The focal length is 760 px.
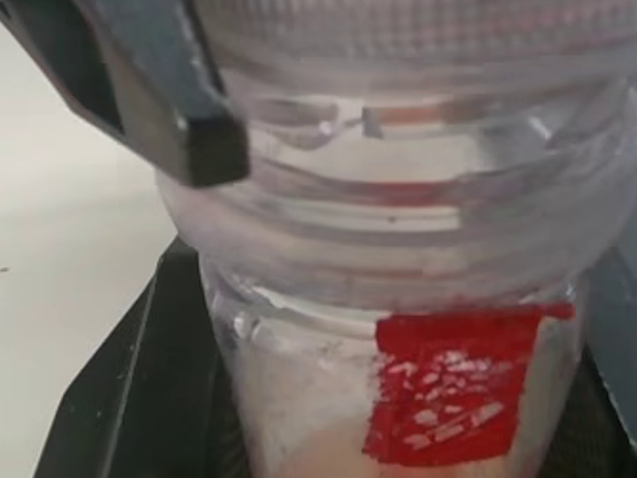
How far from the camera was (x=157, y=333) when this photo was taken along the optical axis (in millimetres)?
66

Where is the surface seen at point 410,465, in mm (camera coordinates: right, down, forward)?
(7, 17, 59)

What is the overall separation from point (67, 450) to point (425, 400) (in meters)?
0.028

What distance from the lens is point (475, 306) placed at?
0.055m

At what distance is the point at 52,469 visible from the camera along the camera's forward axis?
0.059m

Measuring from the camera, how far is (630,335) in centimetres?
6.4

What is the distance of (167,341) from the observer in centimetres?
6.5

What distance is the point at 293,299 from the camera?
5.8 cm

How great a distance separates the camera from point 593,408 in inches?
2.38

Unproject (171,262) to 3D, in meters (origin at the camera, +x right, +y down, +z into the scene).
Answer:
(-0.014, 0.002, 0.072)

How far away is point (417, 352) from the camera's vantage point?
55 mm

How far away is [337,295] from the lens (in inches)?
2.20

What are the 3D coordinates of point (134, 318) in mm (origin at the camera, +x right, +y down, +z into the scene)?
(-17, 7, 68)
